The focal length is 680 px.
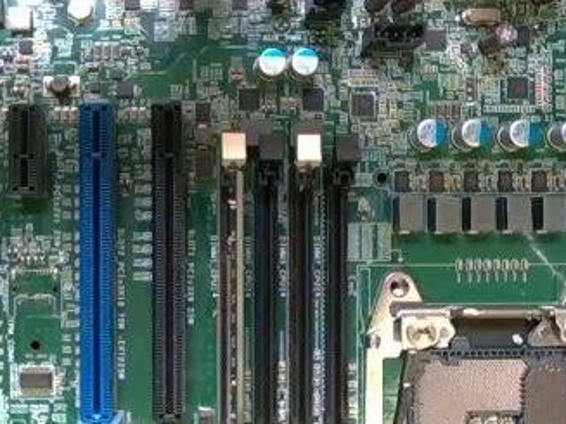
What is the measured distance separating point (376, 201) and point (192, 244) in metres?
0.056

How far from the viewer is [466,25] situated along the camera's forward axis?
212 millimetres

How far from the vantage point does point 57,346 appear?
19.3 cm

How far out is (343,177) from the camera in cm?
19.3

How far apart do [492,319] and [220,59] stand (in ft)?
0.363

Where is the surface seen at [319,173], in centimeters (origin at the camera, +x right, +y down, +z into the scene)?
(1.0, -1.1, 20.2)

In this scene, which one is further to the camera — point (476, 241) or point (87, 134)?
point (476, 241)

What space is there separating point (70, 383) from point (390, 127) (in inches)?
4.77

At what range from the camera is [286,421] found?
0.656ft

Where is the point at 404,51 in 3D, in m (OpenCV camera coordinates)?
(0.035, -0.047, 0.208)

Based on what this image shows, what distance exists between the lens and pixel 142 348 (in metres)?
0.197

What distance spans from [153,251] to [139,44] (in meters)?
0.062

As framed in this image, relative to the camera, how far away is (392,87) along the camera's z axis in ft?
0.684

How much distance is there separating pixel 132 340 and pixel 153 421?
0.98 inches

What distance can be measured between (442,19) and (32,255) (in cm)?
14.0

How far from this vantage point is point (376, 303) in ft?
0.674

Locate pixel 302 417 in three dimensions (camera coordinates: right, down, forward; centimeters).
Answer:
(0.5, 6.0, 20.1)

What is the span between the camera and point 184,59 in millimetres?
200

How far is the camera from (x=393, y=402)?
0.672 feet
